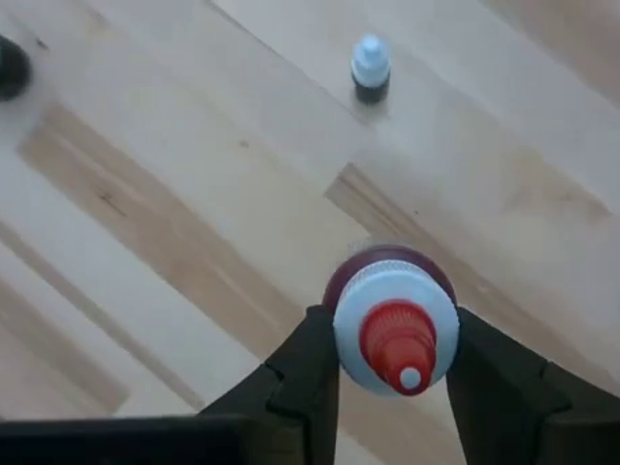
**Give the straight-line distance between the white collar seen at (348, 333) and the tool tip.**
Estimated at 0.021 meters.

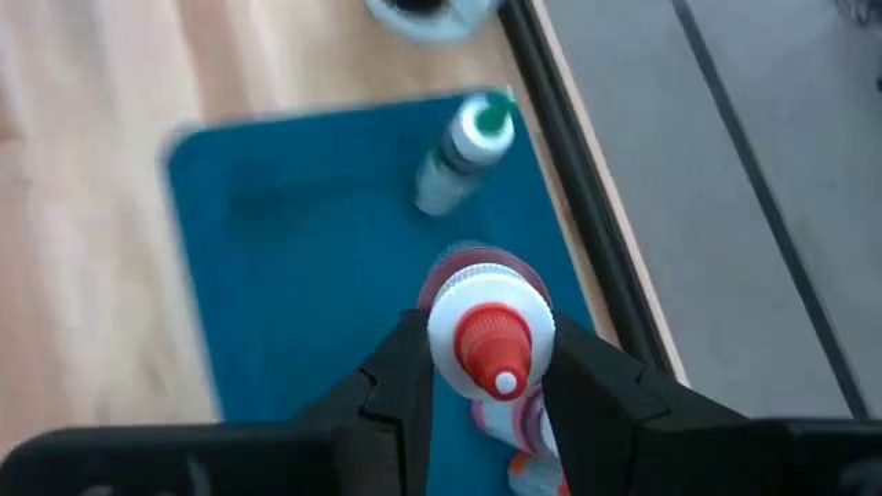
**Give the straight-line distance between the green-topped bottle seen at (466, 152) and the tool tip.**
Estimated at 0.136 meters.

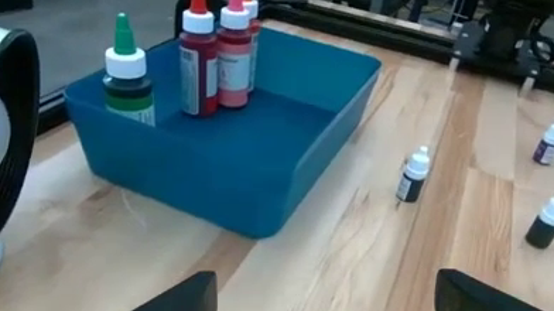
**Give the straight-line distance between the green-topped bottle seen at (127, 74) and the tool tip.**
Estimated at 0.270 meters.

